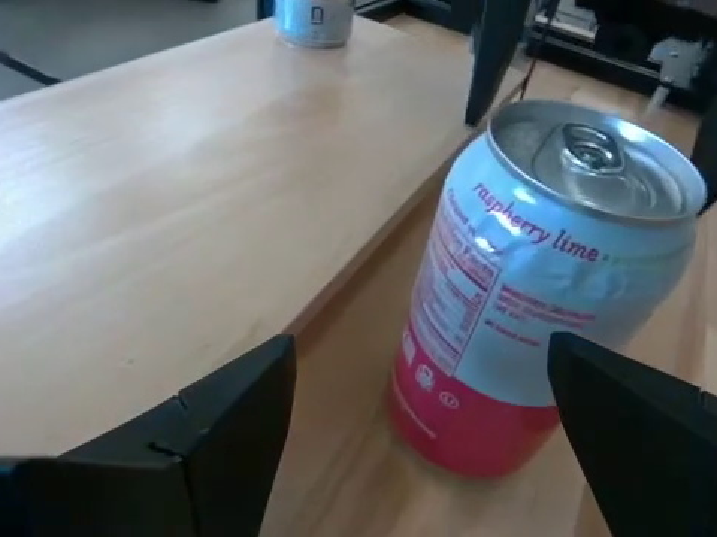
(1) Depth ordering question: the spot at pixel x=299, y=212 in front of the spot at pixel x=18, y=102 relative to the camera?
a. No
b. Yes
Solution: b
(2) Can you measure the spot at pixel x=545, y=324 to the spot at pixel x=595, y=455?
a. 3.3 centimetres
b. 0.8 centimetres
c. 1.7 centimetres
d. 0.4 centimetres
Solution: a
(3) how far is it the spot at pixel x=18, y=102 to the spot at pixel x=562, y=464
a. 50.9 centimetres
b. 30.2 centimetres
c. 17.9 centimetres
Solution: b
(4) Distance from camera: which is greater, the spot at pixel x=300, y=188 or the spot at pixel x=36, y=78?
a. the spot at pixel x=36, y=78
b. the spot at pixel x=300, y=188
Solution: a
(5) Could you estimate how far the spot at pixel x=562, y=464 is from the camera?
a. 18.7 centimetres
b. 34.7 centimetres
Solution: a
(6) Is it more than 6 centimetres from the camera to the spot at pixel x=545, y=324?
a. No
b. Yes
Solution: b
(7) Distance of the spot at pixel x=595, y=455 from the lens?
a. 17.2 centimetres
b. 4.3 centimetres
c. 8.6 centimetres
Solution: c
